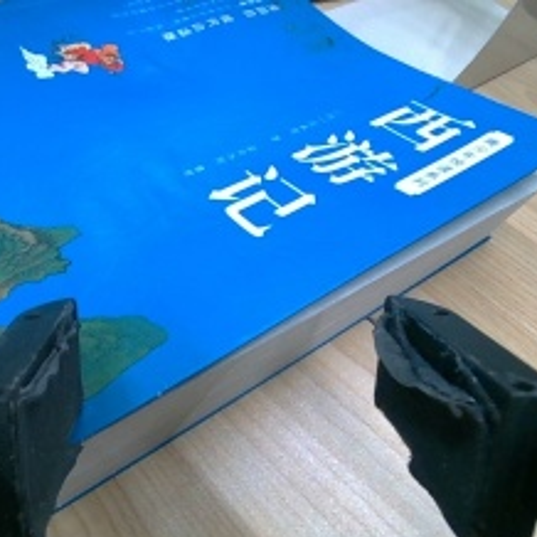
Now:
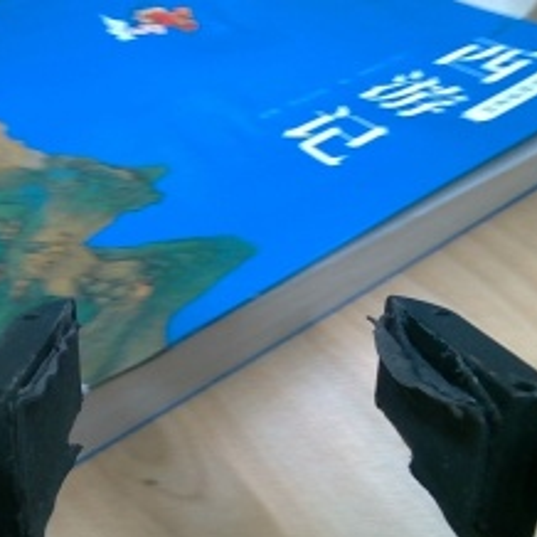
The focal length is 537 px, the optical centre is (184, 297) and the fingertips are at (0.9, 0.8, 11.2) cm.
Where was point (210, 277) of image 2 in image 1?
[112, 368]
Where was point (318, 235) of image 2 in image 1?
[238, 318]
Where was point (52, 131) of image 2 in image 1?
out of view
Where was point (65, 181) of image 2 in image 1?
out of view
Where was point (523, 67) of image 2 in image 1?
[454, 137]
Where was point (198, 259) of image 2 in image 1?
[100, 345]
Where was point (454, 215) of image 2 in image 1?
[384, 288]
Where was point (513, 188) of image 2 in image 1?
[443, 258]
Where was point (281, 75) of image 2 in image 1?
[209, 129]
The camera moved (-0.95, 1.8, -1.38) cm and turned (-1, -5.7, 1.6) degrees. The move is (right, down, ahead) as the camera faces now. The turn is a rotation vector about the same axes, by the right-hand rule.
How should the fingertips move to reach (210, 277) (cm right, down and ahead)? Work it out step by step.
Match in image 1: (112, 368)
Lens distortion: small
Without the rotation = (112, 368) rotated by (1, 5.7, -1.6) degrees = (168, 359)
Parallax in y = 359 - 277 = 82 px
Pixels from centre = 359 - 297 = 62 px
Depth = (focal length * move down - pixels from centre * move ahead) / parallax = (537 * 1.8 - 62 * (-1.38)) / 82 = (966.6 - (-85.56)) / 82 = 1052.16 / 82 = 12.8 cm
Right of the camera = (x - centre x) * depth / focal length = (210 - 184) * 12.8 / 537 = 0.6 cm
Down from the camera = (y - centre y) * depth / focal length = (277 - 297) * 12.8 / 537 = -0.5 cm
Offset = (right, down, depth) - fingertips = (0.6, -0.5, 12.8) - (0.9, 0.8, 11.2) = (-0.3, -1.3, 1.6) cm
Between the fingers? no
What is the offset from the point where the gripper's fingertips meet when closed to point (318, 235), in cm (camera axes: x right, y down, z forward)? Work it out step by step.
Match in image 1: (238, 318)
Lens distortion: small
Without the rotation = (238, 318) rotated by (1, 5.7, -1.6) degrees = (293, 307)
Parallax in y = 307 - 235 = 72 px
Pixels from centre = 307 - 297 = 10 px
Depth = (focal length * move down - pixels from centre * move ahead) / parallax = (537 * 1.8 - 10 * (-1.38)) / 72 = (966.6 - (-13.8)) / 72 = 980.4 / 72 = 13.6 cm
Right of the camera = (x - centre x) * depth / focal length = (318 - 184) * 13.6 / 537 = 3.4 cm
Down from the camera = (y - centre y) * depth / focal length = (235 - 297) * 13.6 / 537 = -1.6 cm
Offset = (right, down, depth) - fingertips = (3.4, -1.6, 13.6) - (0.9, 0.8, 11.2) = (2.5, -2.4, 2.4) cm
Between the fingers? no
